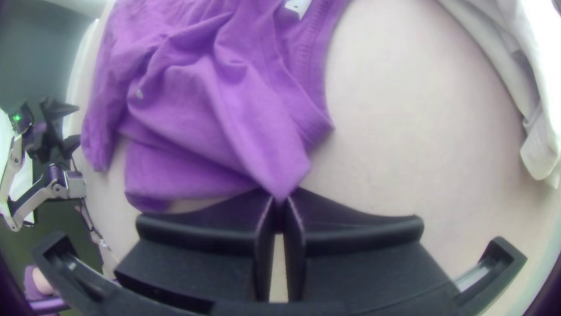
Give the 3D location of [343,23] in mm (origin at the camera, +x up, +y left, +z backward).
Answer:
(103, -50, -126)

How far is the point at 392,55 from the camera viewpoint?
11.6 cm

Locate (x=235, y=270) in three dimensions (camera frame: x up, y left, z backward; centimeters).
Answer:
(-2.3, 0.9, -3.6)

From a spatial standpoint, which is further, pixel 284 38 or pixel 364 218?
pixel 284 38

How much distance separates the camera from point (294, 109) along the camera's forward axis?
0.422 feet

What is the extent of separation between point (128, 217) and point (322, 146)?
1.025 ft

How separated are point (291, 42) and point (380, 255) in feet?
0.47

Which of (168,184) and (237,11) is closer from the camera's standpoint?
(237,11)

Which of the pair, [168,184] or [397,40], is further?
[168,184]

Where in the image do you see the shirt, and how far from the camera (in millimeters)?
[233,117], 115 millimeters

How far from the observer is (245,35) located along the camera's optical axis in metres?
0.14

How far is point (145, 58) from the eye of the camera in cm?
14.9

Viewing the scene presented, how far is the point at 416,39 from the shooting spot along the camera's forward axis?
107 millimetres

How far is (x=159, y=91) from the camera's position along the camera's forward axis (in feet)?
0.46

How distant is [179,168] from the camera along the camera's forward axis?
0.15 m

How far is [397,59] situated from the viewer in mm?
115

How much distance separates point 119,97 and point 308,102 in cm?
20.4

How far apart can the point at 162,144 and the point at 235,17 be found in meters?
0.12
